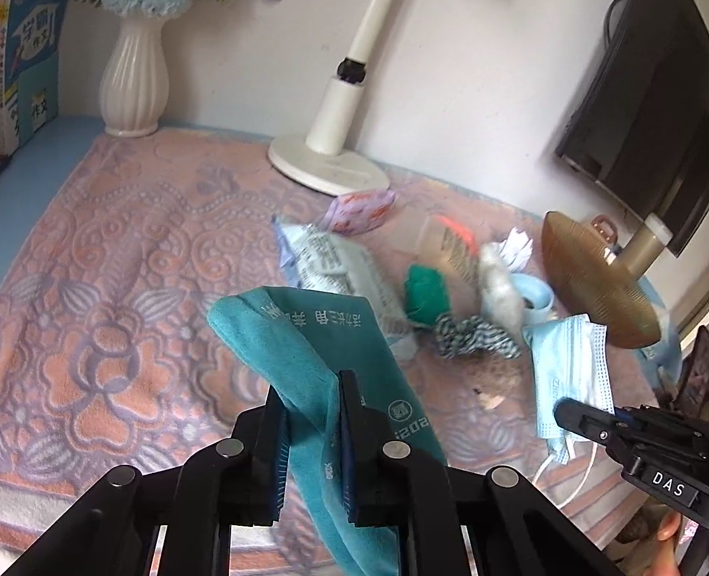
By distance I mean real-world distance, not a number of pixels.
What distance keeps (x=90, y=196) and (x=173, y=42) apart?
26.1 centimetres

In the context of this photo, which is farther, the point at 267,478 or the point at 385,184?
the point at 385,184

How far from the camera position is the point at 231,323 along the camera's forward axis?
10.7cm

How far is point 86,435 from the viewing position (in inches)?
5.14

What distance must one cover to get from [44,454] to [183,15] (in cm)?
48.0

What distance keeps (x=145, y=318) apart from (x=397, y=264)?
231 mm

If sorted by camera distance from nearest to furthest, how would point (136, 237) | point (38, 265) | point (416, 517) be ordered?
1. point (416, 517)
2. point (38, 265)
3. point (136, 237)

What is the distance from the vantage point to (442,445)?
0.221m

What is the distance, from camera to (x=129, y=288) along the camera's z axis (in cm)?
20.0

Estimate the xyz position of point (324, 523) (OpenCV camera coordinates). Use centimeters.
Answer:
(-0.8, 8.2, 10.4)

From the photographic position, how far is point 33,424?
0.379 feet

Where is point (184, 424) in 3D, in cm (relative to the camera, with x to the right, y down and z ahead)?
(-8.8, 7.3, 16.2)

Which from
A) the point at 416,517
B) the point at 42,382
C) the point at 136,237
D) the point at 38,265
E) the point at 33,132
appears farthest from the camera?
the point at 33,132

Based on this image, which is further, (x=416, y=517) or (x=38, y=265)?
(x=38, y=265)

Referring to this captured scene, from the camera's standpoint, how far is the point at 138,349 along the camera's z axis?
0.177m

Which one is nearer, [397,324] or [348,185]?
[397,324]

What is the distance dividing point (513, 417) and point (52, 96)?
2.183 ft

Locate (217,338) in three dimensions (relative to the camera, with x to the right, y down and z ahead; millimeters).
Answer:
(-85, 32, 209)

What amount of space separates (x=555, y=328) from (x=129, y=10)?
47.2 cm

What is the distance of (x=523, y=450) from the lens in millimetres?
242

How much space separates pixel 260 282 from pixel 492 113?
0.509 metres

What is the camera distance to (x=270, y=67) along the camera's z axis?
40.4 cm

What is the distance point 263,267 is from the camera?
268mm
